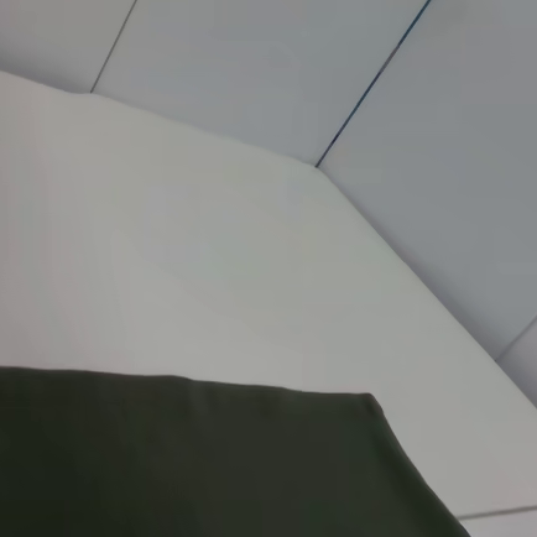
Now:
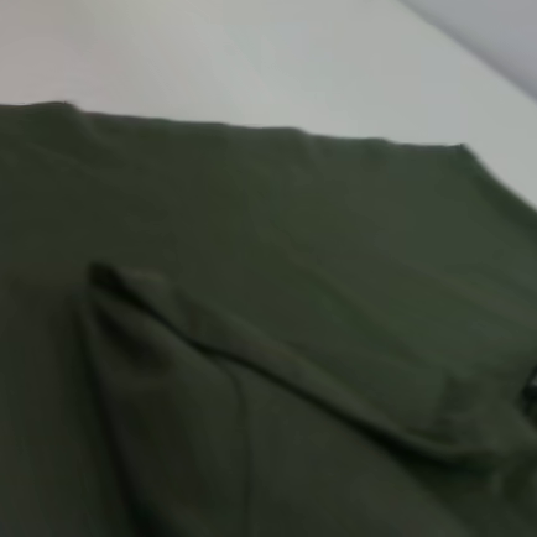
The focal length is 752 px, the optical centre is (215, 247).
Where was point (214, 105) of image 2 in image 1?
[97, 339]
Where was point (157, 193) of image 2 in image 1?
out of view
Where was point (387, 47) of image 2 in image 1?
[313, 250]
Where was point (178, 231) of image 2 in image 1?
out of view
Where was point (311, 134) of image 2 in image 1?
[197, 381]
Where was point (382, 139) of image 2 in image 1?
[281, 388]
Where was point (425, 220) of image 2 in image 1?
[307, 509]
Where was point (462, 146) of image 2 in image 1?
[367, 396]
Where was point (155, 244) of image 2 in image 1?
out of view
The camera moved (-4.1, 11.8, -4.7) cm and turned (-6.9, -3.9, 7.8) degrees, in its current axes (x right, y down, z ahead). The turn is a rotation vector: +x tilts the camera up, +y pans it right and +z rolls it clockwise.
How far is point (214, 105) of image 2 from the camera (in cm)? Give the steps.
Match in image 1: (97, 339)
Lens distortion: small
Without the rotation = (97, 339) rotated by (6.9, 3.9, -7.8) degrees = (157, 259)
Parallax in y = 259 - 105 = 154 px
Pixels from centre = 259 - 247 = 12 px
Depth = (focal length * move down - pixels from centre * move ahead) / parallax = (752 * 11.8 - 12 * (-4.7)) / 154 = (8873.6 - (-56.4)) / 154 = 8930 / 154 = 58.0 cm
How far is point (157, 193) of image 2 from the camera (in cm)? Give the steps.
Match in image 1: out of view, so can't triangulate
Depth by eye ≈ 44.5 cm
